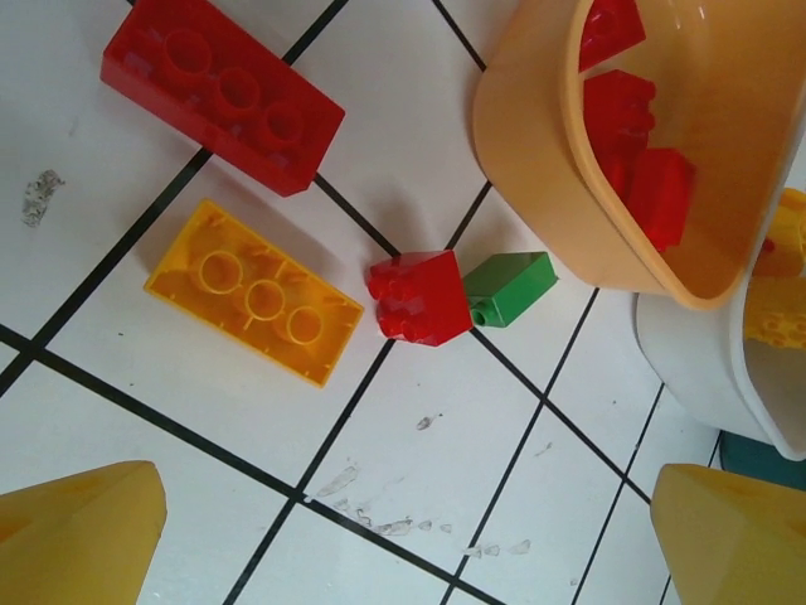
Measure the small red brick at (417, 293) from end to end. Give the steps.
True size: about 3.7 cm
Edges: (406, 254), (433, 346)
Apparent size = sqrt((433 - 406)^2 + (346 - 254)^2) = 96 px
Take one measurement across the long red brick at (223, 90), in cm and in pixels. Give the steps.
True size: about 3.5 cm
Edges: (192, 139), (256, 41)
Apparent size = sqrt((256 - 192)^2 + (139 - 41)^2) = 117 px
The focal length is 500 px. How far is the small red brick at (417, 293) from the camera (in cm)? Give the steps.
Depth = focal length * true size / apparent size = 500 * 3.7 / 96 = 19.3 cm
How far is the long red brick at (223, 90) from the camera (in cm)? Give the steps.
Depth = focal length * true size / apparent size = 500 * 3.5 / 117 = 15.0 cm
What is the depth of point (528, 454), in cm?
26.0
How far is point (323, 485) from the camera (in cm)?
19.3
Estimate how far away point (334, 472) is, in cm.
19.6
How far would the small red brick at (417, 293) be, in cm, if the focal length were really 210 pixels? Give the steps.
Depth = focal length * true size / apparent size = 210 * 3.7 / 96 = 8.1 cm
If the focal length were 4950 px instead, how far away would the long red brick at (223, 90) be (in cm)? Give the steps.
Depth = focal length * true size / apparent size = 4950 * 3.5 / 117 = 148.1 cm
